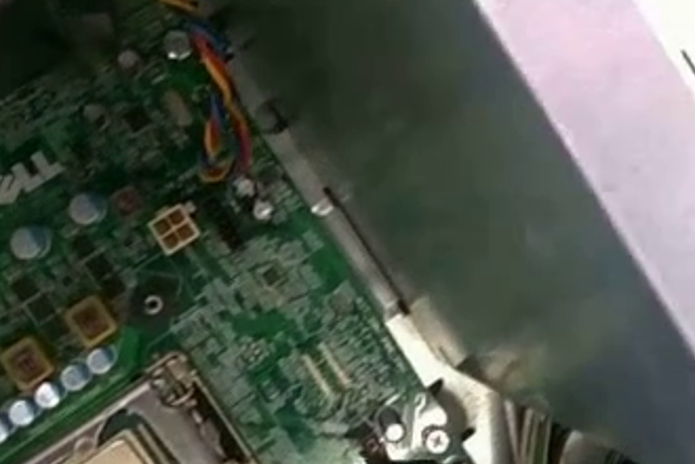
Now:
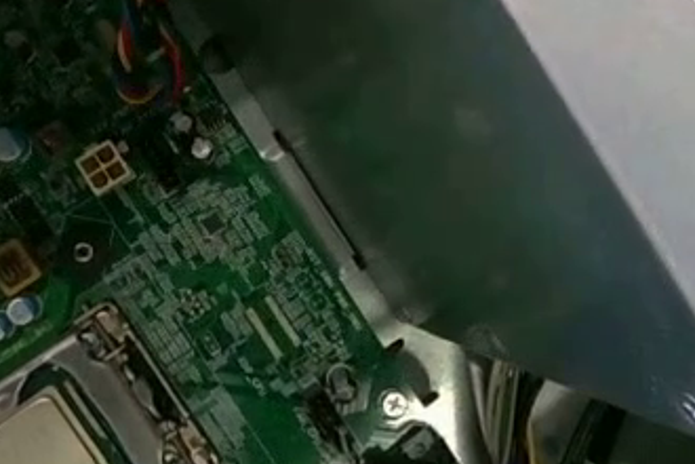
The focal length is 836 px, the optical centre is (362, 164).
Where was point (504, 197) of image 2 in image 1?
[564, 298]
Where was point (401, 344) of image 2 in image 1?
[441, 384]
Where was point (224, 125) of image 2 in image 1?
[280, 185]
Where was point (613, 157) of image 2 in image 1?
[669, 293]
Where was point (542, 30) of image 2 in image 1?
[611, 191]
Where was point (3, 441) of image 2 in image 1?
out of view
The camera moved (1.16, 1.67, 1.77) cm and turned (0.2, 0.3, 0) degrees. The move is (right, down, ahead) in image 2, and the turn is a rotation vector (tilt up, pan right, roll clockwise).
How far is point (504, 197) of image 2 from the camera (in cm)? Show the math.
In image 1: (564, 298)
Lens distortion: small
Without the rotation = (564, 298) rotated by (-0.2, -0.3, 0) degrees = (559, 301)
Shift in y = 301 − 197 = 104 px
Pixels from centre = 301 − 164 = 137 px
Depth = (focal length × move down − pixels from centre × move ahead) ÷ shift = (836 × 1.67 − 137 × 1.77) ÷ 104 = (1396.12 − 242.49) ÷ 104 = 1153.63 ÷ 104 = 11.1 cm
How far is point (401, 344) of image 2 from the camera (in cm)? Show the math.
In image 1: (441, 384)
Lens distortion: small
Without the rotation = (441, 384) rotated by (-0.2, -0.3, 0) degrees = (437, 387)
Shift in y = 387 − 344 = 43 px
Pixels from centre = 387 − 164 = 223 px
Depth = (focal length × move down − pixels from centre × move ahead) ÷ shift = (836 × 1.67 − 223 × 1.77) ÷ 43 = (1396.12 − 394.71) ÷ 43 = 1001.41 ÷ 43 = 23.3 cm
